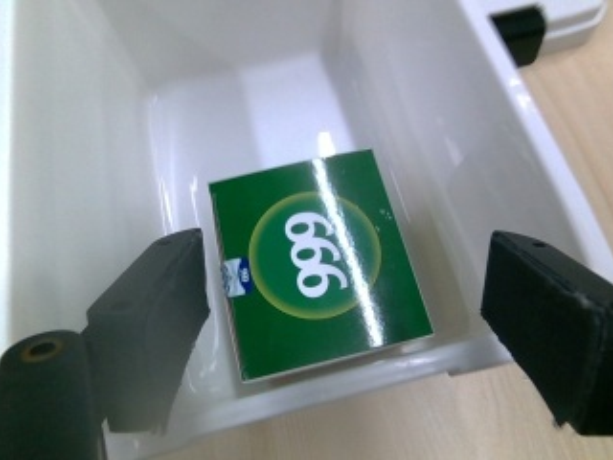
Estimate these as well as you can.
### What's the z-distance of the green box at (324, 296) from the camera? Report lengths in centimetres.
16.7

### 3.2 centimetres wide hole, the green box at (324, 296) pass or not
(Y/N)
N.

